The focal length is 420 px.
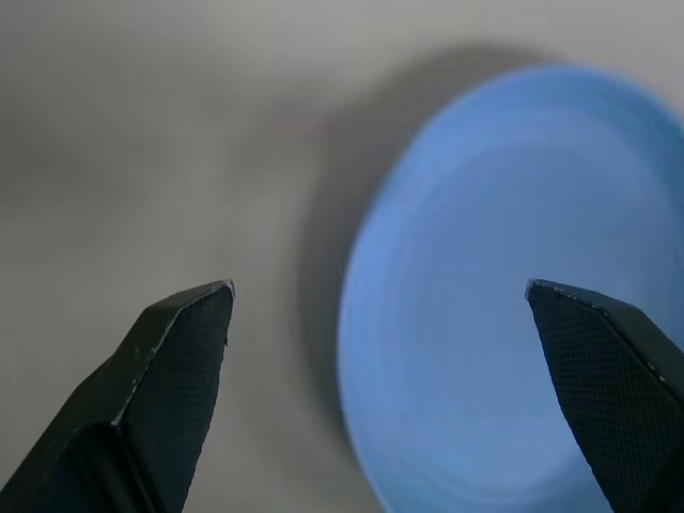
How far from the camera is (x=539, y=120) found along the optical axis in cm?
17.0

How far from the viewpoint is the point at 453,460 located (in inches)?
6.38

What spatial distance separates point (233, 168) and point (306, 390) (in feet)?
0.26

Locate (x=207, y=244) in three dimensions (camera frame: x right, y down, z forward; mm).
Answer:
(-43, -5, 136)

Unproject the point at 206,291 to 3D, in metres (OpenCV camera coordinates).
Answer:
(-0.028, 0.006, 0.087)

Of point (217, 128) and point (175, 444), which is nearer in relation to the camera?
point (175, 444)

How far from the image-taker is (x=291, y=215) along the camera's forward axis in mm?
146

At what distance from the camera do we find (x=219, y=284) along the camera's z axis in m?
0.10

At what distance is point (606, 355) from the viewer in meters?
0.07

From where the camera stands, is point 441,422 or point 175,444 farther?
point 441,422

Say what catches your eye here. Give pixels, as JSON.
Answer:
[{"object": "blue plate", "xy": [514, 278]}]

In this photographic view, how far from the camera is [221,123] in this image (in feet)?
0.45

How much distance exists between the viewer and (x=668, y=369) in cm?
6.3

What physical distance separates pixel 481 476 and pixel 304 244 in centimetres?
11.6

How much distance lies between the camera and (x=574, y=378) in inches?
3.25

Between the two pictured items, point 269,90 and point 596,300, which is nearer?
point 596,300

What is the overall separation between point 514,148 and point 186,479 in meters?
0.16

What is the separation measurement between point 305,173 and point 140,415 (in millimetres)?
101
